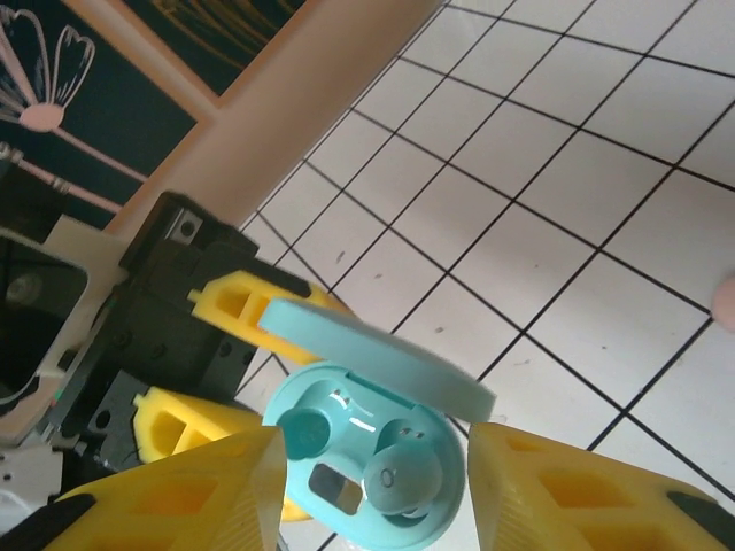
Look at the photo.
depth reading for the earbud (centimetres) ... 10.4
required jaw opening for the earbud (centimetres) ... 1.8
